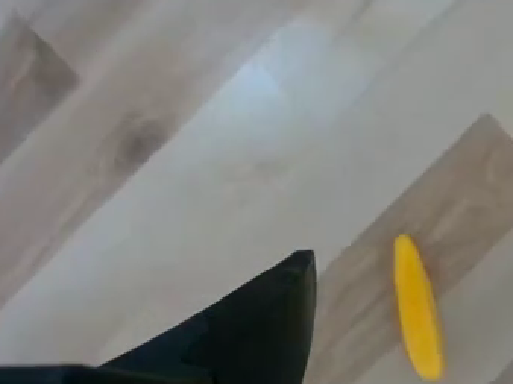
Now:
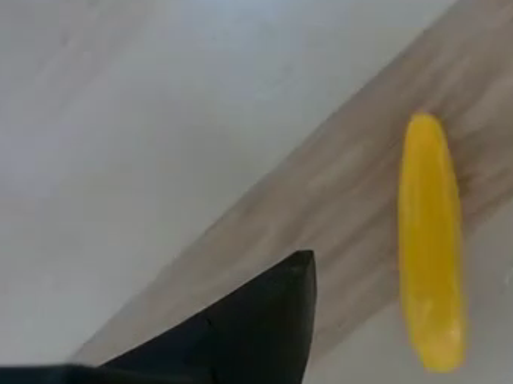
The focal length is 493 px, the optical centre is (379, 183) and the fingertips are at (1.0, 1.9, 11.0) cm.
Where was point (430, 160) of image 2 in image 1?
[410, 259]
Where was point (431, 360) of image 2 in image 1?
[425, 373]
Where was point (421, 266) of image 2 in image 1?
[409, 319]
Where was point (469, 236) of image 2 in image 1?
[439, 301]
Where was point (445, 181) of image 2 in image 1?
[420, 270]
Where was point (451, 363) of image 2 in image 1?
[437, 374]
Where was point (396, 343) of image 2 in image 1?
[401, 368]
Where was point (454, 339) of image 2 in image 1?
[437, 360]
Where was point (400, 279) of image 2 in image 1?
[401, 326]
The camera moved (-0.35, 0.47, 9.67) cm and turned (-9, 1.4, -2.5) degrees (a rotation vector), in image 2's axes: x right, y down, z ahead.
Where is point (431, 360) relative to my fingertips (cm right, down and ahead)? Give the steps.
Same point in image 1: (425, 373)
Lens distortion: small
With the camera's turn undone = (425, 373) rotated by (9, -1.4, 2.5) degrees = (405, 290)
Shift in y = 290 - 360 = -70 px
Pixels from centre = 290 - 183 = 107 px
Depth = (focal length * move down - pixels from centre * move ahead) / shift = (493 * 0.47 - 107 * 9.67) / (-70) = (231.71 - 1034.69) / (-70) = -802.98 / (-70) = 11.5 cm
Right of the camera = (x - centre x) * depth / focal length = (431 - 379) * 11.5 / 493 = 1.2 cm
Down from the camera = (y - centre y) * depth / focal length = (360 - 183) * 11.5 / 493 = 4.1 cm
From the fingertips = (right, down, depth) - fingertips = (1.2, 4.1, 11.5) - (1.0, 1.9, 11.0) = (0.2, 2.2, 0.5) cm
Between the fingers? no
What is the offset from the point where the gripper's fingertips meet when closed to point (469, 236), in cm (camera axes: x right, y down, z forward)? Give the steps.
Same point in image 1: (439, 301)
Lens distortion: small
With the camera's turn undone = (439, 301) rotated by (9, -1.4, 2.5) degrees = (422, 223)
Shift in x = 422 - 469 = -47 px
Pixels from centre = 422 - 379 = 43 px
Depth = (focal length * move right - pixels from centre * move ahead) / shift = (493 * (-0.35) - 43 * 9.67) / (-47) = (-172.55 - 415.81) / (-47) = -588.36 / (-47) = 12.5 cm
Right of the camera = (x - centre x) * depth / focal length = (469 - 379) * 12.5 / 493 = 2.3 cm
Down from the camera = (y - centre y) * depth / focal length = (236 - 183) * 12.5 / 493 = 1.3 cm
From the fingertips = (right, down, depth) - fingertips = (2.3, 1.3, 12.5) - (1.0, 1.9, 11.0) = (1.3, -0.6, 1.5) cm
Between the fingers? no
